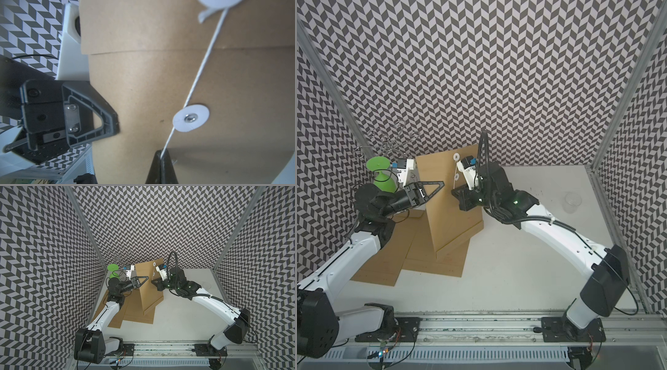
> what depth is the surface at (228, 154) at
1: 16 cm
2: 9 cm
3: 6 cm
2
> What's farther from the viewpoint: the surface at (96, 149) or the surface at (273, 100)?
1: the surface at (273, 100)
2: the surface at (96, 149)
2
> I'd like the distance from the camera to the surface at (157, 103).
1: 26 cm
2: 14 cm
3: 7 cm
3
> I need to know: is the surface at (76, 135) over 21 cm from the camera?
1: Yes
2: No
2
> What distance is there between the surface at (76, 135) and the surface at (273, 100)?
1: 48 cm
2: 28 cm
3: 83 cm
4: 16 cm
4
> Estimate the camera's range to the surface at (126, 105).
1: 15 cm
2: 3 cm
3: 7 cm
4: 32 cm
3
